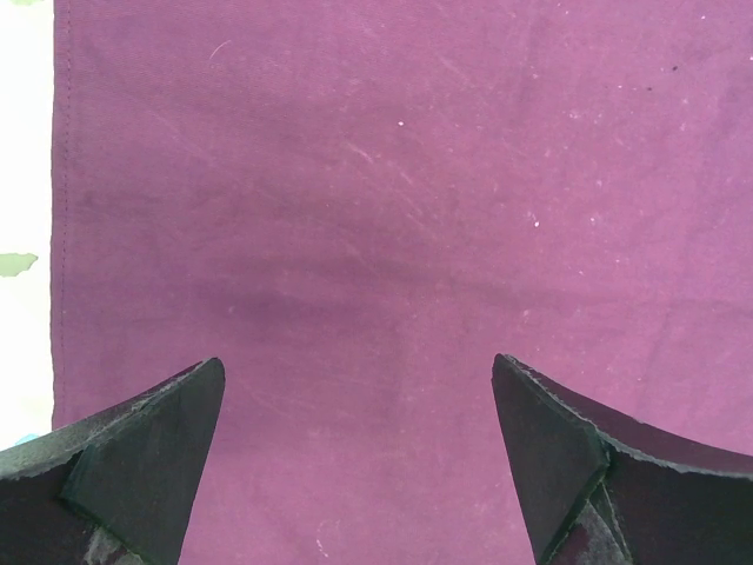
<question>Would the hand remain short of the maroon cloth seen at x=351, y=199 following a 6 centimetres forward move along its axis?
1: No
2: Yes</question>
<answer>2</answer>
<question>side-to-side offset of the maroon cloth from fingertips</question>
<answer>left: 0.6 centimetres</answer>
